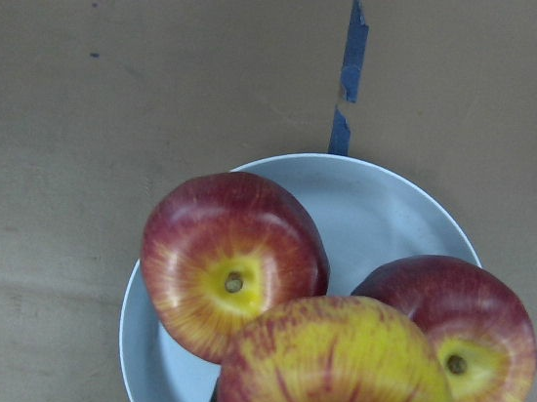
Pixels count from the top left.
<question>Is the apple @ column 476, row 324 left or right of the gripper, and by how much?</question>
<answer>Right: 5.9 cm</answer>
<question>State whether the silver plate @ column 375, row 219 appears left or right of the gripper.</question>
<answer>Right</answer>
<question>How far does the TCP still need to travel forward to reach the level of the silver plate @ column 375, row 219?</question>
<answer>About 7.7 cm</answer>
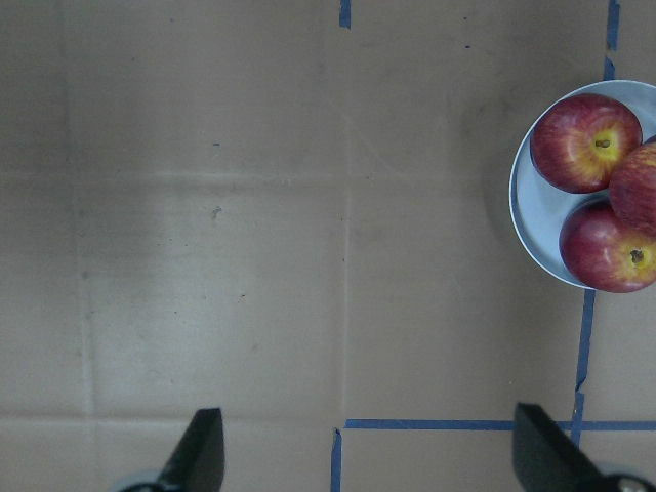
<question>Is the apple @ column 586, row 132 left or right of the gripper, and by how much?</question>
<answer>Right: 18.3 cm</answer>
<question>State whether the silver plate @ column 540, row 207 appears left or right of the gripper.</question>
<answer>Right</answer>
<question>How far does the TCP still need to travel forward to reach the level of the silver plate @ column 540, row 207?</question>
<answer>About 28.5 cm</answer>
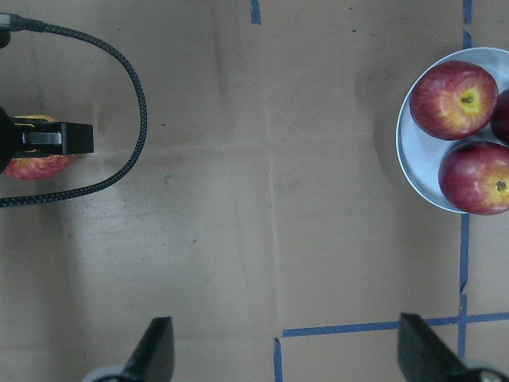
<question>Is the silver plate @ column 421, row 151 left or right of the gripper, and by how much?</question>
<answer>Right: 17.9 cm</answer>
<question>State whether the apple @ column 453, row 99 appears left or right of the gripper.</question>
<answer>Right</answer>
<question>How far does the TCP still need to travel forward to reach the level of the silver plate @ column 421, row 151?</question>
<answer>About 27.9 cm</answer>
